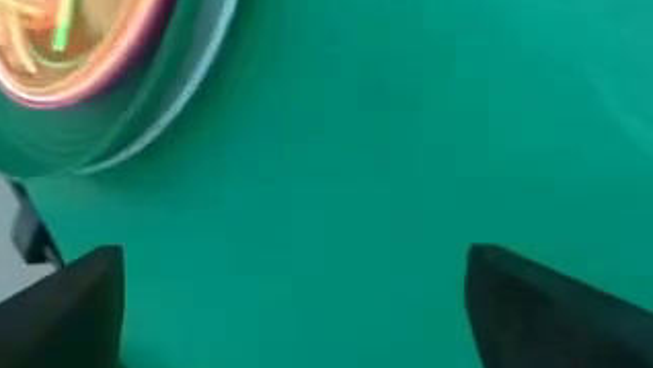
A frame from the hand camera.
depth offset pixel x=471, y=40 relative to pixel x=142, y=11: -5 cm
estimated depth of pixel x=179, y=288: 36 cm
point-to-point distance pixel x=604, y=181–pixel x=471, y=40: 8 cm
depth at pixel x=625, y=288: 25 cm
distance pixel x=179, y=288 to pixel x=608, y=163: 22 cm
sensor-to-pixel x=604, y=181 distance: 25 cm
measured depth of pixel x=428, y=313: 29 cm
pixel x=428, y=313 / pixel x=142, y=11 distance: 20 cm
